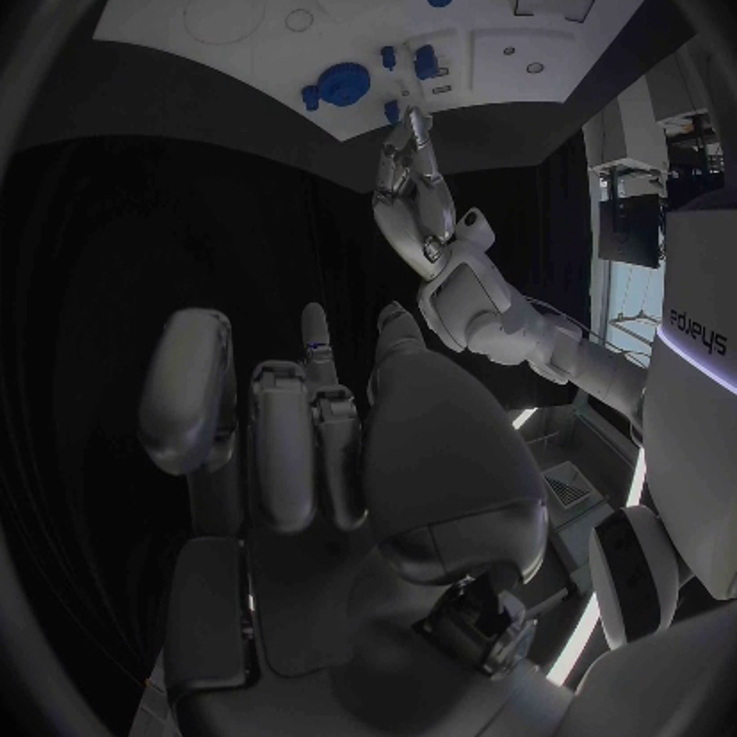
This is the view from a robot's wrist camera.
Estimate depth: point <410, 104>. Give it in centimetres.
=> 26.6
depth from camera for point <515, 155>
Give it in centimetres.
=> 46.2
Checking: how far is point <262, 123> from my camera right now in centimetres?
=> 24.4
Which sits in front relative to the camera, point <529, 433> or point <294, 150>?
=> point <294, 150>
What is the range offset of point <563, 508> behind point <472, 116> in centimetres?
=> 159.1
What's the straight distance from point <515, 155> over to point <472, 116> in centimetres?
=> 28.4
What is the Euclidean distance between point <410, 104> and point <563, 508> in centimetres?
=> 301.0
